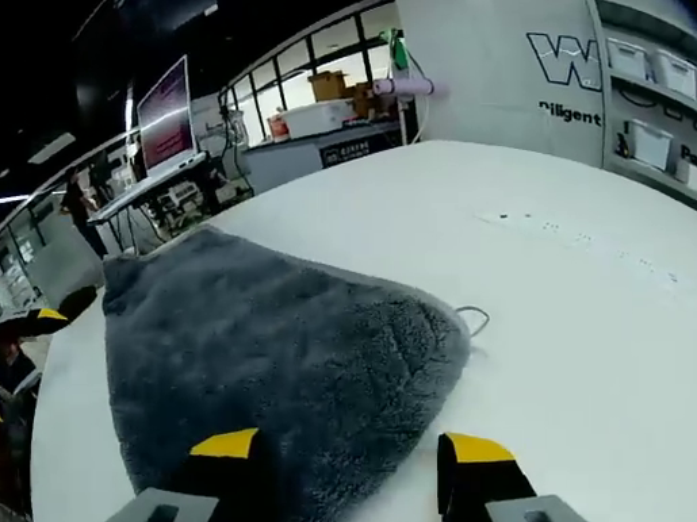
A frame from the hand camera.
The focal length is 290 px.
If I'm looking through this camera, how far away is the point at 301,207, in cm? 45.7 centimeters
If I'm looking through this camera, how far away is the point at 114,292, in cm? 22.3 centimeters
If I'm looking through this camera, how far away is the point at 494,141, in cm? 112.3 centimeters
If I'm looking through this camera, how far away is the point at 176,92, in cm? 46.2 centimeters
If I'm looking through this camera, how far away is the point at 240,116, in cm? 379.6 centimeters
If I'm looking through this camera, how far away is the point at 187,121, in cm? 47.7 centimeters
